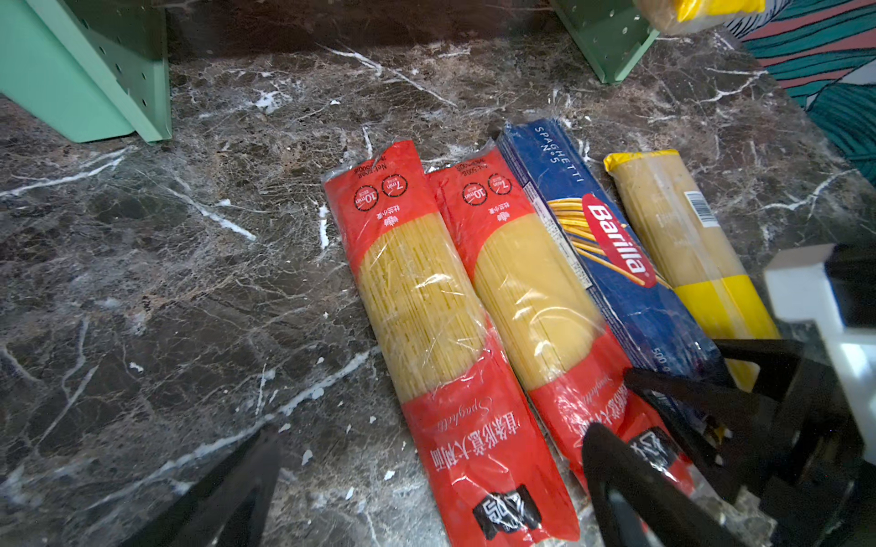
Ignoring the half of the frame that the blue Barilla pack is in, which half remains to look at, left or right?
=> Left
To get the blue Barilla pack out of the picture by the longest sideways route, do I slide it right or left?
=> Left
